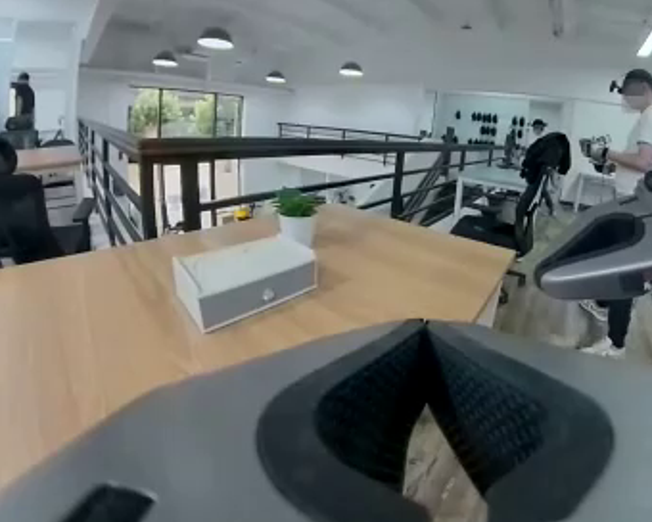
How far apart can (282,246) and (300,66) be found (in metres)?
6.630

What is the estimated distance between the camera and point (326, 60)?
5581mm

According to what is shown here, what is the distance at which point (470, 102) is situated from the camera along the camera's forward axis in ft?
15.311

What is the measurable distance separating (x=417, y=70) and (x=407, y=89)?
0.472 m

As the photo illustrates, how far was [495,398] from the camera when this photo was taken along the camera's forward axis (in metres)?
0.069

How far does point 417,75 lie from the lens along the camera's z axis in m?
4.917

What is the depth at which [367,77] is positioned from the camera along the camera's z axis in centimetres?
541.3

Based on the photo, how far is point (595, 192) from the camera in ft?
11.986

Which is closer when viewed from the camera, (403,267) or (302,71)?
(403,267)

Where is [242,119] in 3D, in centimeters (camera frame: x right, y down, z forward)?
(-195.8, -292.8, 600.7)

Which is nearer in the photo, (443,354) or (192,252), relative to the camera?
(443,354)

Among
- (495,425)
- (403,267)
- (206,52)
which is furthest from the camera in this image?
(206,52)

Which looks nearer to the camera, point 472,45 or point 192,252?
point 192,252

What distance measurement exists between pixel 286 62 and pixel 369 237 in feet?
21.278

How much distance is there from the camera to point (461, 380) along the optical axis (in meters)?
0.086

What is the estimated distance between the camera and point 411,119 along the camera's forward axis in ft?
17.287

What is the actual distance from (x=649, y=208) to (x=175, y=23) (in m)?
7.164

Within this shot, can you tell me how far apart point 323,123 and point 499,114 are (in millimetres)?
3837

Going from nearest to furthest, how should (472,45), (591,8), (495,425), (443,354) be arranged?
(495,425) → (443,354) → (591,8) → (472,45)

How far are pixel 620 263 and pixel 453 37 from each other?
6.387 meters

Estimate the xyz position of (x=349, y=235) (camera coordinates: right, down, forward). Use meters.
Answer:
(0.076, -0.083, 0.960)

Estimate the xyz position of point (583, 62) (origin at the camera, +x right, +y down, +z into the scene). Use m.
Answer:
(4.490, -3.464, 2.962)

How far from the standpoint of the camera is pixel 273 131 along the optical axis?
6088mm
